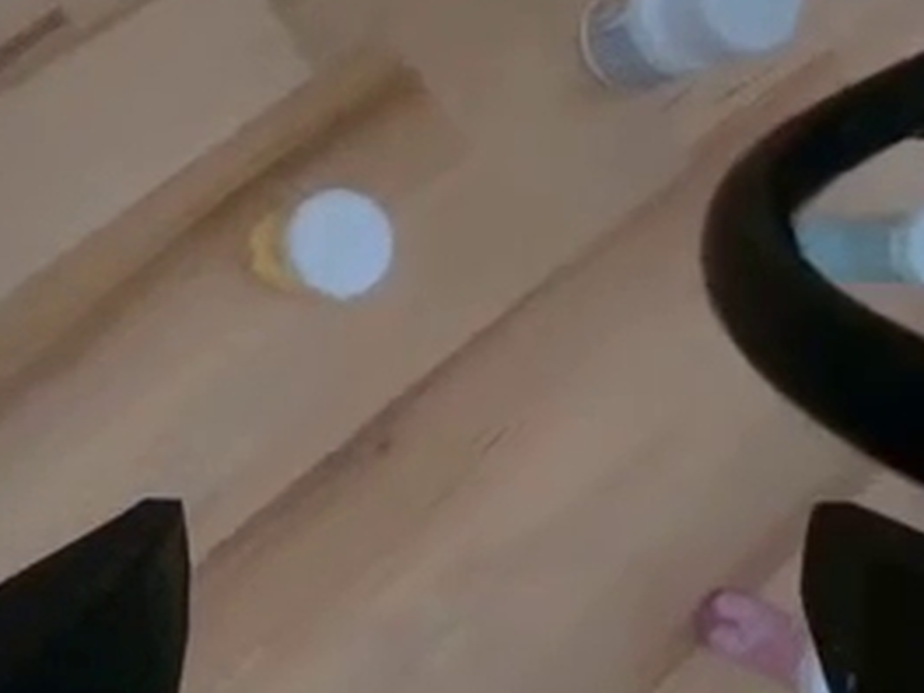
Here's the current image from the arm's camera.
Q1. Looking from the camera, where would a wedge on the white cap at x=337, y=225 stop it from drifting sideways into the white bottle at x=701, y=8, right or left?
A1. right

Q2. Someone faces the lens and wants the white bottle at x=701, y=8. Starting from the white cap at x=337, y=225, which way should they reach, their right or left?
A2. left

